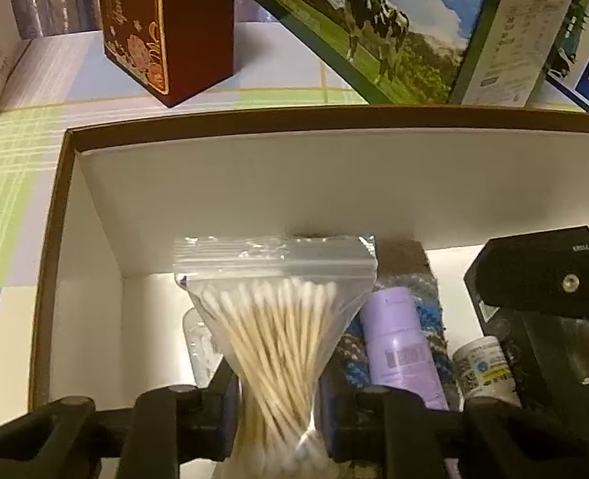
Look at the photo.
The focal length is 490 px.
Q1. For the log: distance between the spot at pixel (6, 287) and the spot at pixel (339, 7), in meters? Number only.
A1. 0.313

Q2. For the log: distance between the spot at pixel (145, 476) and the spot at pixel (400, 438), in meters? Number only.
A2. 0.044

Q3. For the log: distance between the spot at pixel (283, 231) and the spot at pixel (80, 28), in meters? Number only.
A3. 1.163

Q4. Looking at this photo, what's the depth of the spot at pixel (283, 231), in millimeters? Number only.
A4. 256

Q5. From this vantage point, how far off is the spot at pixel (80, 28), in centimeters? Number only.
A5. 111.9

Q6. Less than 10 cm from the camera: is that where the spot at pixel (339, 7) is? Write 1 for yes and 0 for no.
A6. 0

